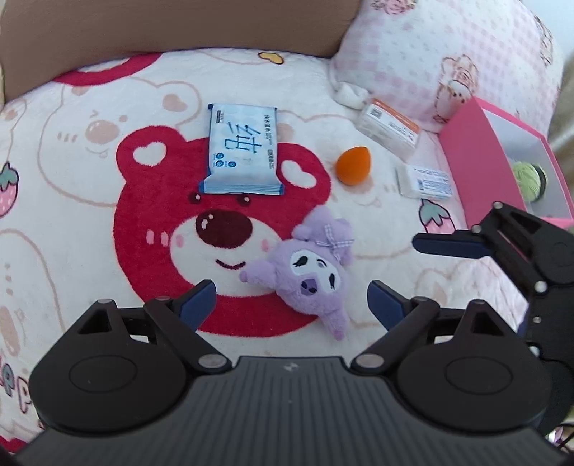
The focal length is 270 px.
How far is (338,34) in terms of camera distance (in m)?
0.343

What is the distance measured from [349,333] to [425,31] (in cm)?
42.4

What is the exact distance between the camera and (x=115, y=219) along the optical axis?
0.733 ft

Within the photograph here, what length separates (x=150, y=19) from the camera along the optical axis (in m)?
0.250

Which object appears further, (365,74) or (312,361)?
(365,74)

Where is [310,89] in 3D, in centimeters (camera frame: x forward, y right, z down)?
(35.0, 3.0, -18.8)

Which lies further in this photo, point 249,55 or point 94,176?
point 249,55

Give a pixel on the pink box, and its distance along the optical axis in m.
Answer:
[478,157], 0.311 m

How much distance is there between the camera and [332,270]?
231 millimetres

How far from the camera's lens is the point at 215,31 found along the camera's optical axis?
0.997 ft

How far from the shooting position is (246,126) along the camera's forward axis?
28.3cm

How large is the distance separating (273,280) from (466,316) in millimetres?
161

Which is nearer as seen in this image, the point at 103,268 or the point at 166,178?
the point at 103,268

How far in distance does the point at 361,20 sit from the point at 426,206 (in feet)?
0.974

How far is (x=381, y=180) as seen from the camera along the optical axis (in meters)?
0.327

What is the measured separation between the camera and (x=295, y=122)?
0.322 meters

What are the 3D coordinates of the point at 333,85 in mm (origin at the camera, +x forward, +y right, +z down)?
(365, 67, -205)

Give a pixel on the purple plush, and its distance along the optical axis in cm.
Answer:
(313,276), 22.1 cm

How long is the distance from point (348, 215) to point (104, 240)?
0.259 metres
